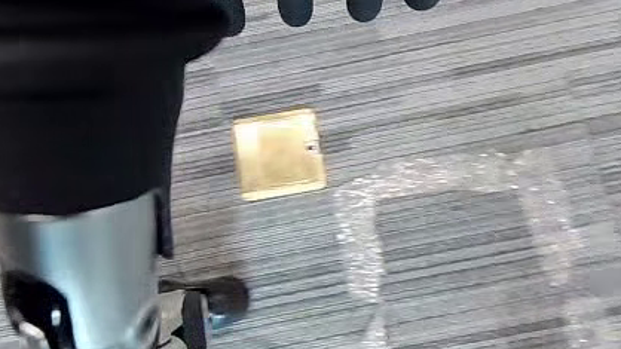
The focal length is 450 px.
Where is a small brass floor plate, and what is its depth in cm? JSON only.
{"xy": [280, 159], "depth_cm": 58.9}
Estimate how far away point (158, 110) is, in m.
0.067
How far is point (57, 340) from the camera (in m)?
0.124
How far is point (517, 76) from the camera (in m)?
0.604
